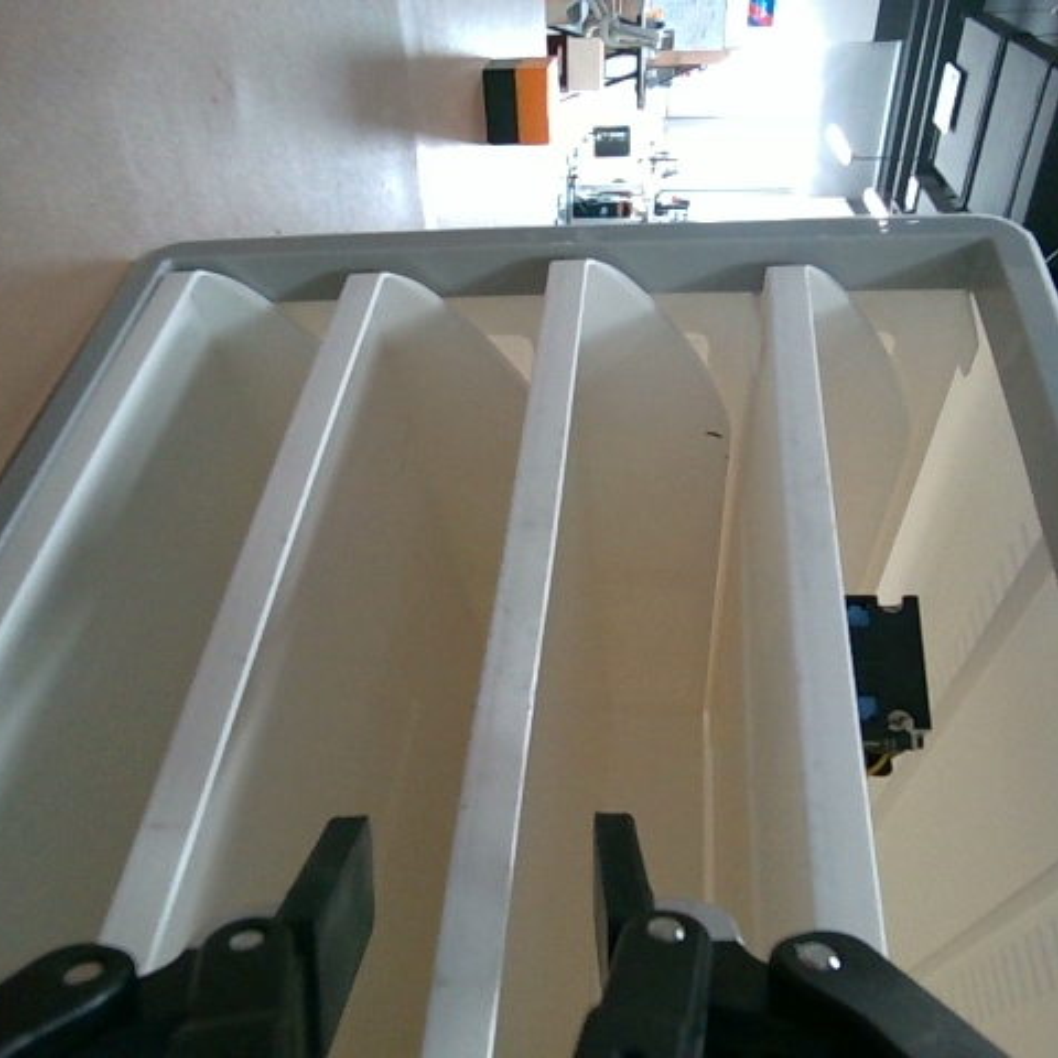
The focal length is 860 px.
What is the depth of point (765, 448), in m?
0.236
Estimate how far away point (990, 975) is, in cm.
23.3
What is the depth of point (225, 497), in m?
0.288
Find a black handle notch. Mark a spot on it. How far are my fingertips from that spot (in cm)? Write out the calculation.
Where the fingertips would meet: pixel (484, 861), depth ≈ 16.4 cm
Black handle notch: pixel (884, 686), depth ≈ 19.8 cm
Ahead = object depth − fingertip depth = 19.8 − 16.4 = 3.4 cm
Right of the fingertips ≈ 9.1 cm
Down from the fingertips ≈ -2.8 cm
Distance = √(ahead² + right² + down²) = √(3.4² + 9.1² + (-2.8)²) = 10.1 cm
